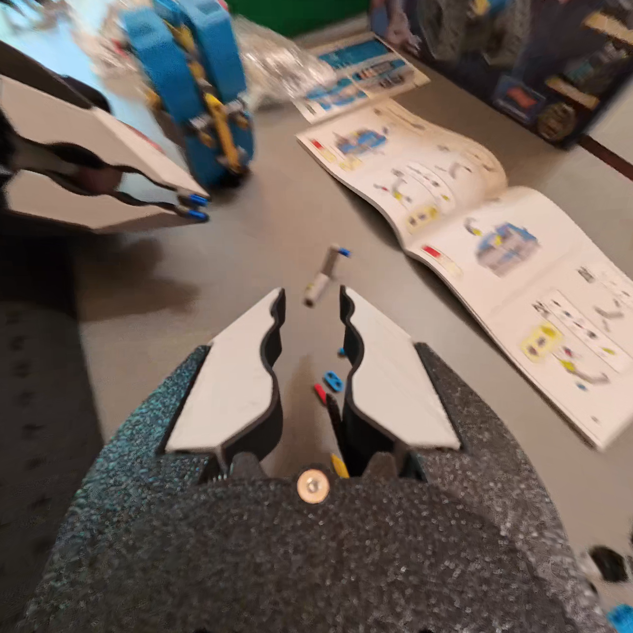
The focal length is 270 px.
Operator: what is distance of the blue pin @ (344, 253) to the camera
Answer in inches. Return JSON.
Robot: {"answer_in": 8}
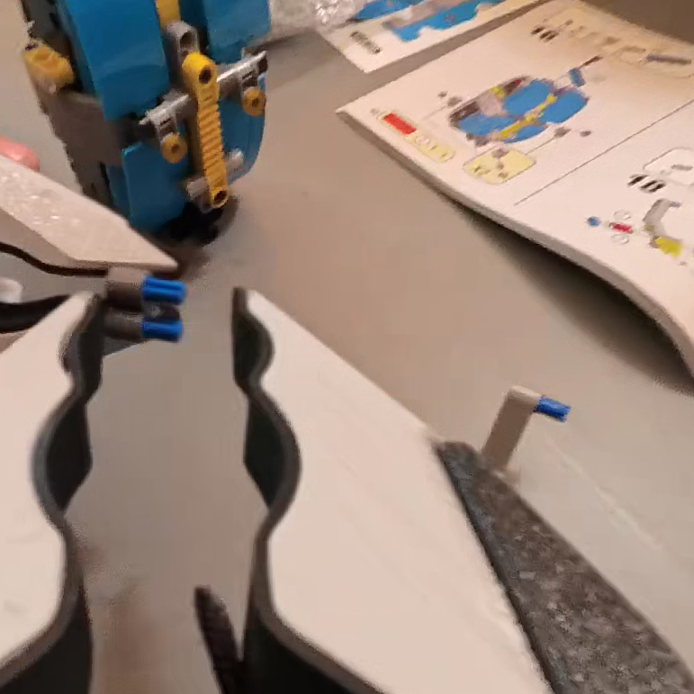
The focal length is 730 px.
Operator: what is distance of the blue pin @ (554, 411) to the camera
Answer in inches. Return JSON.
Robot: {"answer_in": 9}
